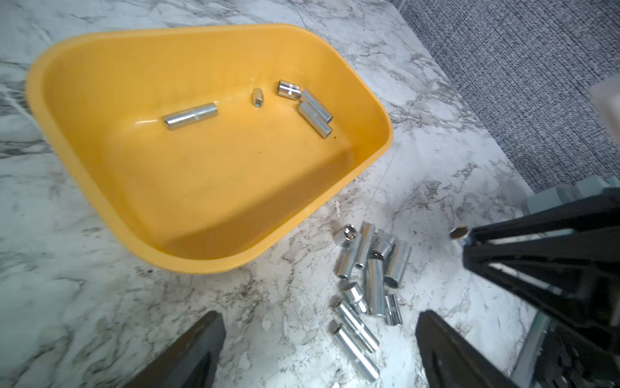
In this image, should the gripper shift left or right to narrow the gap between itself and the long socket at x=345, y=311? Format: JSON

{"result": "right"}

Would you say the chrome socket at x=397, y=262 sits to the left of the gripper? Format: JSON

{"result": false}

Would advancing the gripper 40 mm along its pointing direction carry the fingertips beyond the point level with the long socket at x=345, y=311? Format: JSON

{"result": false}

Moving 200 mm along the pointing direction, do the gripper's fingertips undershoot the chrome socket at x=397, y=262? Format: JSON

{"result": false}

